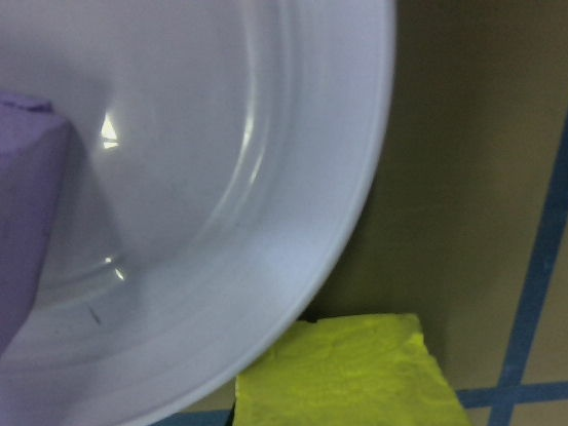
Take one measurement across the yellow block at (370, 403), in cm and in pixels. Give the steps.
Real span ≈ 5.8 cm
Edge pixels: (234, 403), (459, 403)
Span in pixels = 459 − 234 = 225 px
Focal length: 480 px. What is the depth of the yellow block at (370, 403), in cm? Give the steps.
Depth = focal length × real span ÷ span in pixels = 480 × 5.8 ÷ 225 = 12.4 cm
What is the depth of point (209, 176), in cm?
13.3
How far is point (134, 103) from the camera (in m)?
0.12
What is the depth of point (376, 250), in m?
0.15
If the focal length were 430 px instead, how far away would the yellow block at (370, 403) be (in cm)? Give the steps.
Depth = focal length × real span ÷ span in pixels = 430 × 5.8 ÷ 225 = 11.1 cm
